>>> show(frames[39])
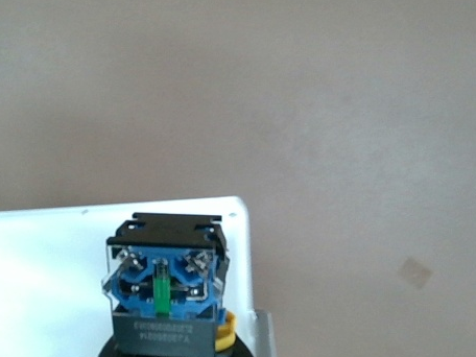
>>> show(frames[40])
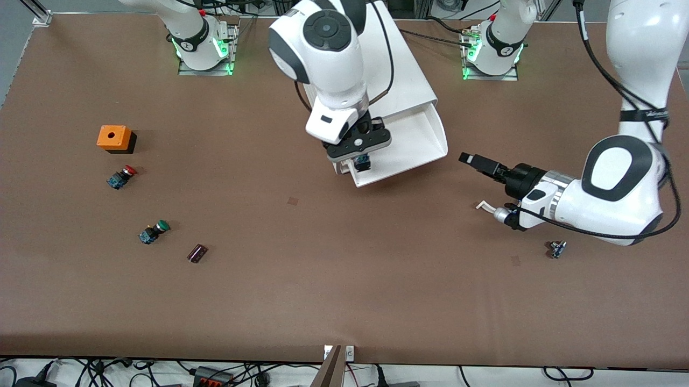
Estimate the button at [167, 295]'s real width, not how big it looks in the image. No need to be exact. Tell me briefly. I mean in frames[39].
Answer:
Roughly 0.04m.
